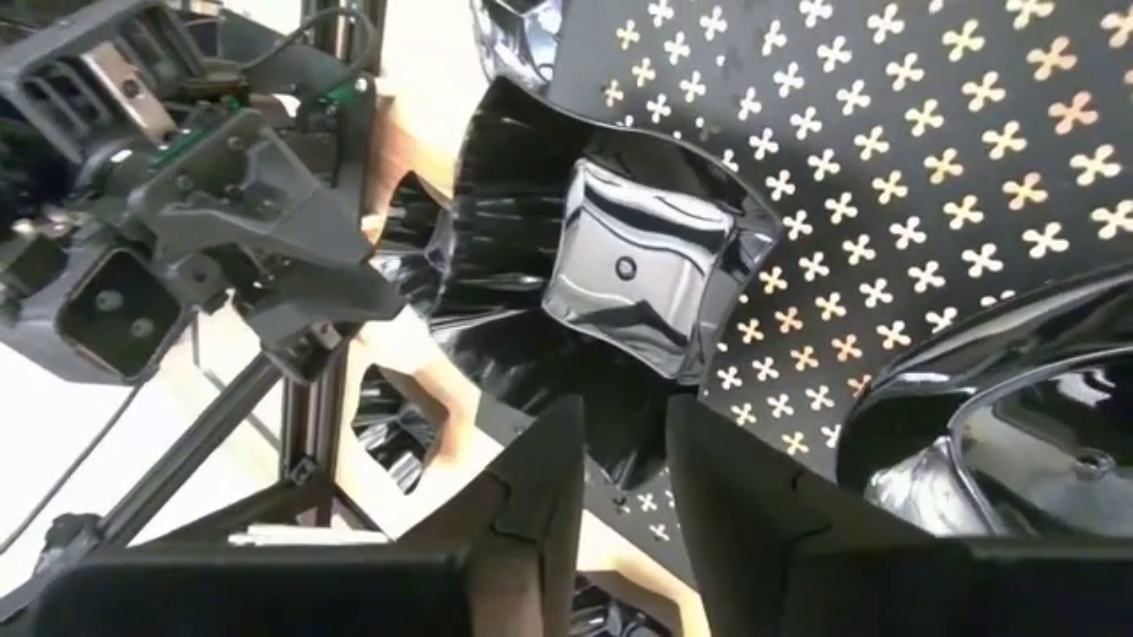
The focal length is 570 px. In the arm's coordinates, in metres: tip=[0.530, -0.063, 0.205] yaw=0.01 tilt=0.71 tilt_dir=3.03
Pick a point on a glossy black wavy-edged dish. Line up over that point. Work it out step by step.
Glossy black wavy-edged dish: pixel (620, 202)
Spot straight below the gripper: (765, 340)
Offset right in the picture ~ -0.041 m
Offset up in the picture ~ 0.035 m
Picture right, in the arm's axes = (cos(yaw), sin(yaw)) = (cos(0.01), sin(0.01)) = (1.000, 0.010)
Picture up, in the arm's axes = (-sin(yaw), cos(yaw)) = (-0.010, 1.000)
Move = offset right * picture right + offset up * picture up = -0.041 * (1.000, 0.010) + 0.035 * (-0.010, 1.000) = (-0.041, 0.035) m
Goal = tip + move = (0.530, -0.063) + (-0.041, 0.035) = (0.489, -0.028) m
Length of the move = sqrt((-0.041)**2 + 0.035**2) = 0.054 m
Lined up before moving (within 0.02 m)? 0.054 >= 0.02, so no
